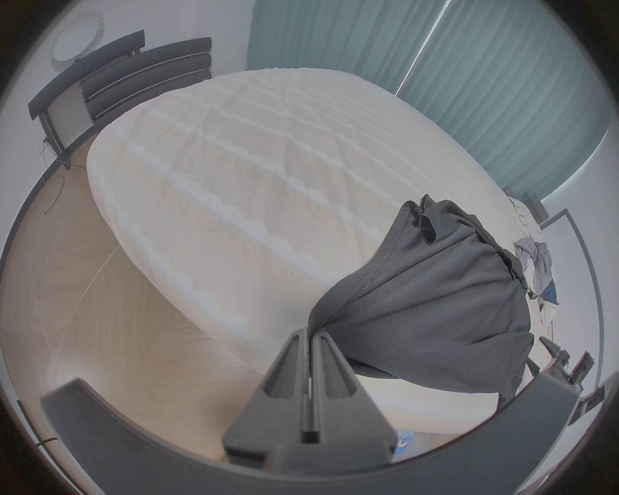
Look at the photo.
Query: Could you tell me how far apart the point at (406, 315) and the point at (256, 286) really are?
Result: 14.0 centimetres
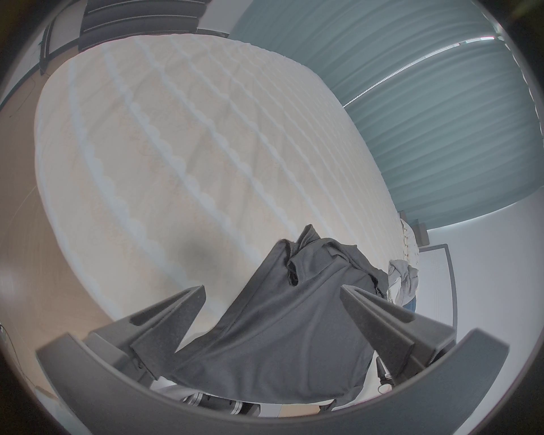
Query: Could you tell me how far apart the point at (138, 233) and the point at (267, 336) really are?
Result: 18.9 centimetres
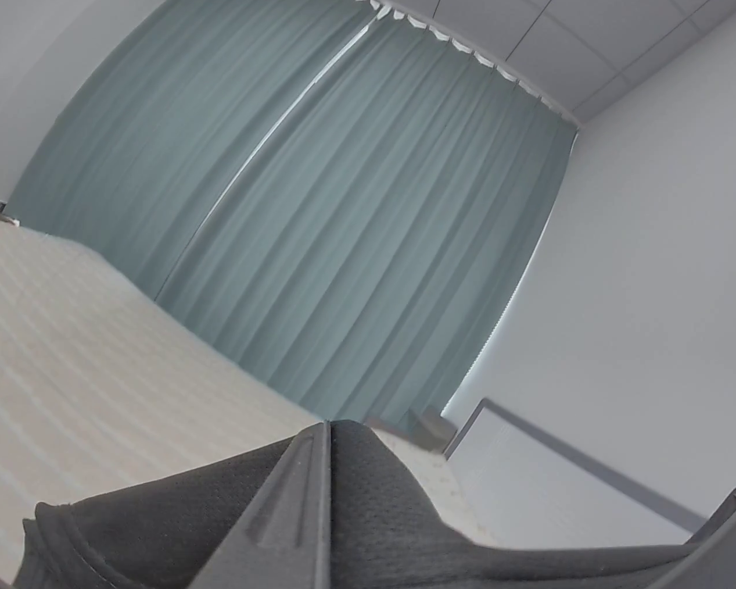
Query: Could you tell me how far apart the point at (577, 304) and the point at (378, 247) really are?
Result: 99.2 centimetres
